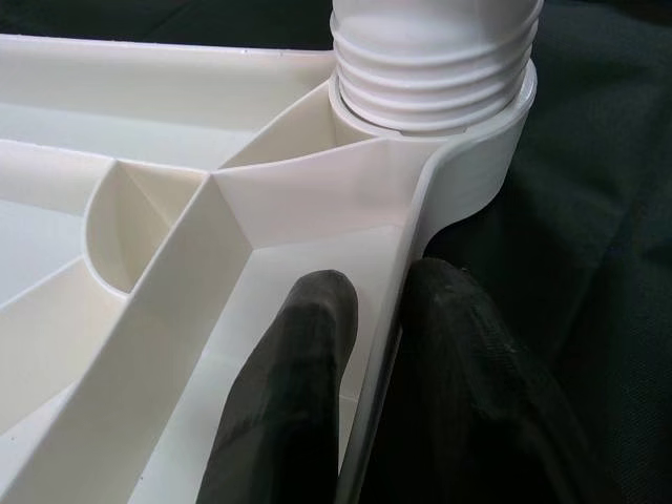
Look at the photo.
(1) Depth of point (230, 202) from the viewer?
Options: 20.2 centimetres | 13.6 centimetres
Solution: 13.6 centimetres
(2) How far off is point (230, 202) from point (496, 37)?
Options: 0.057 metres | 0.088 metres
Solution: 0.088 metres
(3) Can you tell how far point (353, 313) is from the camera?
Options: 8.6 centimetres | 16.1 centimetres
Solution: 8.6 centimetres
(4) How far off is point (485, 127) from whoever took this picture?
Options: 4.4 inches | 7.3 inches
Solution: 4.4 inches
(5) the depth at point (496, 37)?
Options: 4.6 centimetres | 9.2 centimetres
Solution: 9.2 centimetres
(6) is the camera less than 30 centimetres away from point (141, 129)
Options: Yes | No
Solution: Yes
